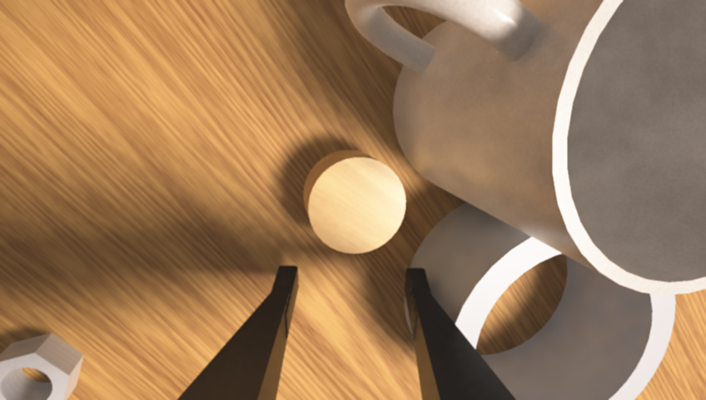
The nearer to the camera, of the mug near <524, 117> and the nut near <42, 358>, is the mug.
Straight-line distance, the nut near <42, 358> to the mug near <524, 117>: 7.1 in.
In this image, the depth of the point at <243, 22> is roughly 5.9 in.
